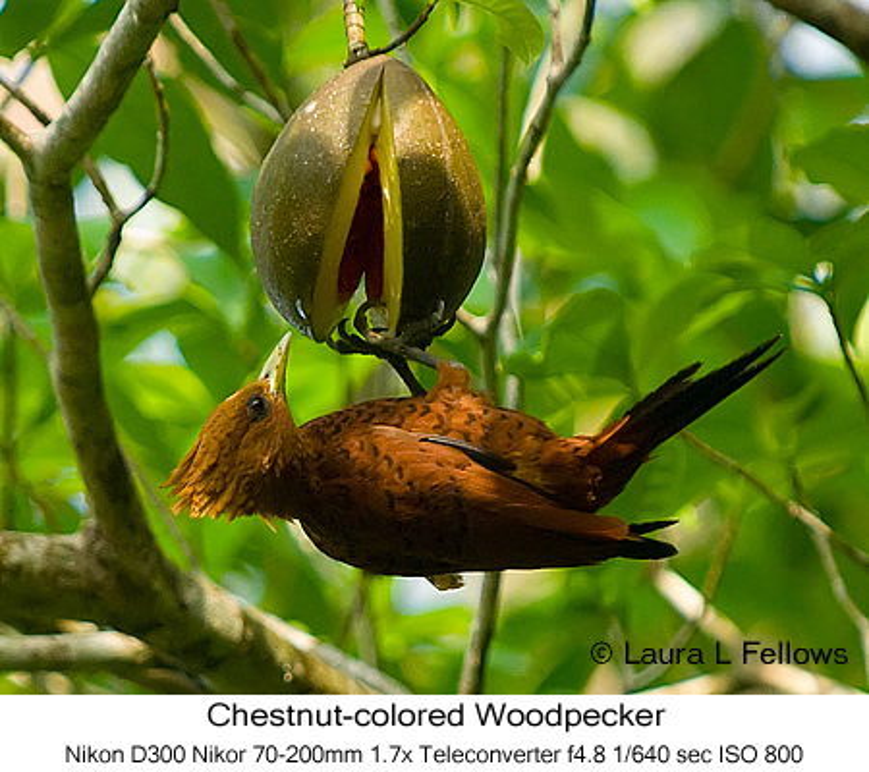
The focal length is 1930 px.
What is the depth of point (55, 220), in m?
0.60
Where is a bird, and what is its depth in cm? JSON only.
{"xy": [443, 473], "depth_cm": 62.5}
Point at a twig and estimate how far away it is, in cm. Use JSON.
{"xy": [493, 388], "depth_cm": 74.9}
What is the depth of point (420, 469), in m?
0.62
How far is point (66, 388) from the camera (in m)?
0.63
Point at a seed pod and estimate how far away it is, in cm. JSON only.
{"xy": [367, 203], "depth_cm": 59.2}
